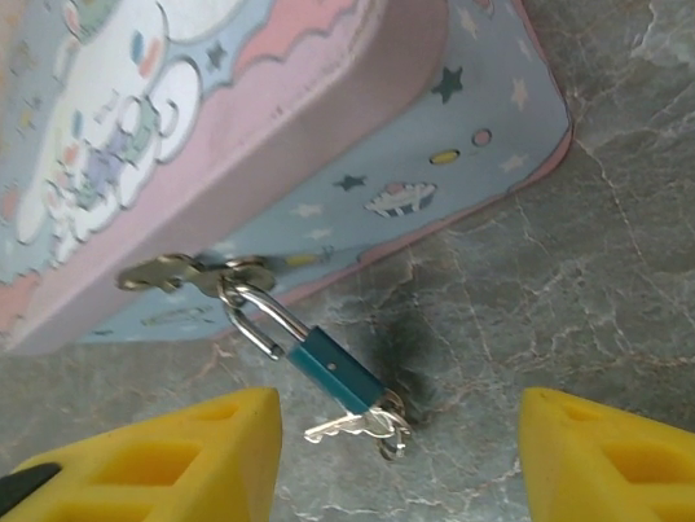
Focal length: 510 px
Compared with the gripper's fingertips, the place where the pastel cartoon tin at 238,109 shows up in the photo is higher.
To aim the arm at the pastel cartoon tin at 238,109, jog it 1 inch left and 2 inches up.
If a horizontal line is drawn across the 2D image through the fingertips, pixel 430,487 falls below it.
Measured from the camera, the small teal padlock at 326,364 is 5 inches away.
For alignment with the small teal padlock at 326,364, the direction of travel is left.
